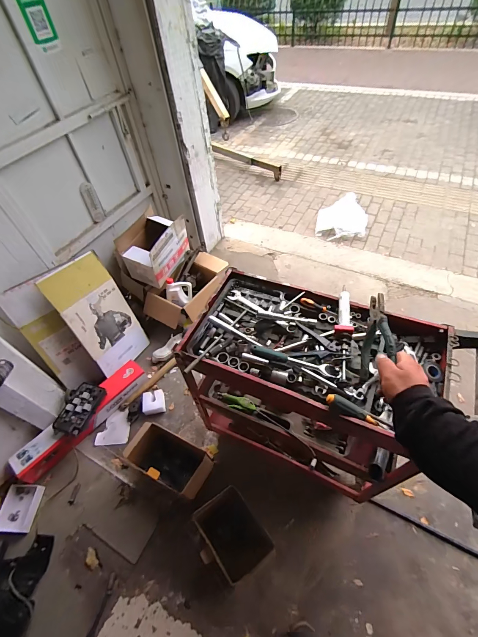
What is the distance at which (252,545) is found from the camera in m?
1.089

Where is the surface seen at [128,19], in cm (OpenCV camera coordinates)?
(-51.5, -140.0, 141.3)

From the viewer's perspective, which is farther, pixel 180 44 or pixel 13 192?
pixel 180 44

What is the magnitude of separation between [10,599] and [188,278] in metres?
1.609

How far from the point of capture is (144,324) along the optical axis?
1.880 meters

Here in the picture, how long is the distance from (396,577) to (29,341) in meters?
1.836

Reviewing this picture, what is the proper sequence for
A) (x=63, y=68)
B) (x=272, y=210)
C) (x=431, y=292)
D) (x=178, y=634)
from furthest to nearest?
(x=272, y=210) → (x=431, y=292) → (x=63, y=68) → (x=178, y=634)

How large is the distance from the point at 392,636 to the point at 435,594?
26.0 cm

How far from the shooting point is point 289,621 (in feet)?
3.549

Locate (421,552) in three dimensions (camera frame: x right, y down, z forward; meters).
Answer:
(0.706, 0.904, 1.166)

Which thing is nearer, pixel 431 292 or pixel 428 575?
pixel 428 575

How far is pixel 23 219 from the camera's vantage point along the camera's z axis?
1.378m

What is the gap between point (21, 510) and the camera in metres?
1.319

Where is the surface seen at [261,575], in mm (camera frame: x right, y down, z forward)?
(85, 984, 1155)

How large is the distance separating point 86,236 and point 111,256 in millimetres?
179

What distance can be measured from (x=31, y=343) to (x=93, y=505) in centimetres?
79.2

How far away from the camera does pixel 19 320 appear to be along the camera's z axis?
1.399 m

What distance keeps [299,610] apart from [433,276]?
6.704ft

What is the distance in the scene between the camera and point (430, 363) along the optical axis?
0.827 meters

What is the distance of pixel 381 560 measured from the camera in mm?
1184

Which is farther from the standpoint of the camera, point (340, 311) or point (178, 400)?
point (178, 400)

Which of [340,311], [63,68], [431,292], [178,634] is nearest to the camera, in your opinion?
[340,311]

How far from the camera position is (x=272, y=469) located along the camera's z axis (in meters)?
1.366
